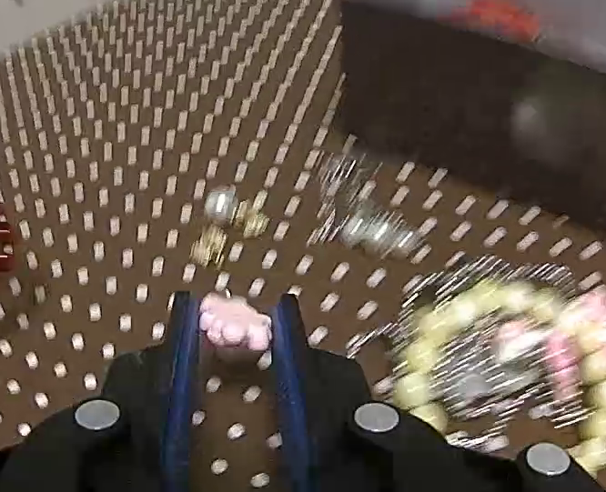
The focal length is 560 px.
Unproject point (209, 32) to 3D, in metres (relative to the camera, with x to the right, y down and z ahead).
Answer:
(-0.046, -0.108, 0.268)

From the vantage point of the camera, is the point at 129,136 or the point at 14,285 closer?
the point at 14,285

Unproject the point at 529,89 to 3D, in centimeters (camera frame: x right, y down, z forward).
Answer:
(6.9, -4.4, 15.4)

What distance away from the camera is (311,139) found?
0.718 ft

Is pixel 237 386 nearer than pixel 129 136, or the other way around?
pixel 237 386

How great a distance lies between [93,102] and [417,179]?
0.149 meters

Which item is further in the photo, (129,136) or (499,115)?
(129,136)

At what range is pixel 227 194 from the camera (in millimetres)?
205

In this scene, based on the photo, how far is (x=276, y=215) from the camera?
198 mm

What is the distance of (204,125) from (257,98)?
1.07 inches

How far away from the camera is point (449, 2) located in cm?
24.0

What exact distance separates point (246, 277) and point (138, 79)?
12.4cm

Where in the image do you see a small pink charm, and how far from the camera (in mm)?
(234,322), 134 mm

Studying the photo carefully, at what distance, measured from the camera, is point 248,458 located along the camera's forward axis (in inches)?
5.82

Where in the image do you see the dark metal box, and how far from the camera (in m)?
(552, 106), 0.154 m

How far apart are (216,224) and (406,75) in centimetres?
8.3

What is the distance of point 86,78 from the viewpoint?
0.255 meters

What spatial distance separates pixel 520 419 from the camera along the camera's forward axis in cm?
14.8

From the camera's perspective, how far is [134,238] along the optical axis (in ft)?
0.639
